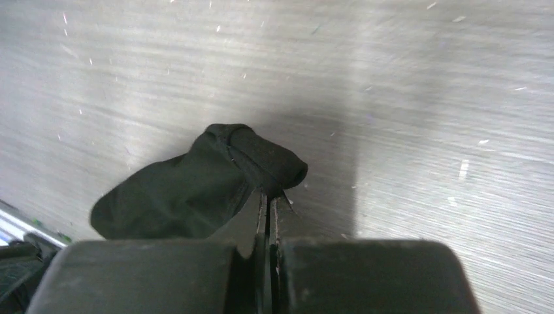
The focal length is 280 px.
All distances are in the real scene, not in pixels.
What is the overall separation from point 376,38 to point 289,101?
0.292 ft

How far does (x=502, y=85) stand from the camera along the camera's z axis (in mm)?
198

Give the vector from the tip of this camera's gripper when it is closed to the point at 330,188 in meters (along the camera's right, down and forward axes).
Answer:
(0.057, 0.008, 0.115)

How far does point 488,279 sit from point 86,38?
1.629ft

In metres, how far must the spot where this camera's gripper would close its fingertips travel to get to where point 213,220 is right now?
0.173

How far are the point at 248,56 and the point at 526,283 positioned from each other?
29.8 centimetres

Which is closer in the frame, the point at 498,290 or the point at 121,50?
the point at 498,290

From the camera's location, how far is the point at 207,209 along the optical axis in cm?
30.5

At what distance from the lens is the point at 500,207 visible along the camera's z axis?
213mm

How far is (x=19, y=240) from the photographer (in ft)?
1.711

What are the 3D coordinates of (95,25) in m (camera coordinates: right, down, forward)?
(-0.218, -0.165, 0.342)

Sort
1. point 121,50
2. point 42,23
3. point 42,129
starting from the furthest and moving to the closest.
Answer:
1. point 42,129
2. point 42,23
3. point 121,50

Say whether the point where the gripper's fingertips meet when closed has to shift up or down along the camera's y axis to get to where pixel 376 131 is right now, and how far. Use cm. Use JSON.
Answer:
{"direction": "up", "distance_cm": 4.2}

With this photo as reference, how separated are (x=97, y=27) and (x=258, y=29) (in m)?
0.220

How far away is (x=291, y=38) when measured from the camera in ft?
0.823

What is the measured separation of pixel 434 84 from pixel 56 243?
589mm

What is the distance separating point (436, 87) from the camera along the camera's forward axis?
215mm

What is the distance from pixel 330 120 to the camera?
0.252 m

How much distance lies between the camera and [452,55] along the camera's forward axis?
20.6cm

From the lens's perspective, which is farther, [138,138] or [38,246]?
[38,246]

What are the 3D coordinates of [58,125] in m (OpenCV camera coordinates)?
(-0.316, -0.052, 0.411)

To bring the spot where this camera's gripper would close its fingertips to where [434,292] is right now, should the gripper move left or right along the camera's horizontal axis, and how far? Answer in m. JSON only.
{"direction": "right", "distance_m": 0.021}

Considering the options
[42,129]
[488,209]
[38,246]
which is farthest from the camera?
[38,246]

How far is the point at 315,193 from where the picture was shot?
0.890ft

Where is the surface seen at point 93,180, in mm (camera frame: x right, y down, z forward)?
(-259, 29, 404)

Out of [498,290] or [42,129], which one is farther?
[42,129]

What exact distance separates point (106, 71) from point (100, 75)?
0.046 feet
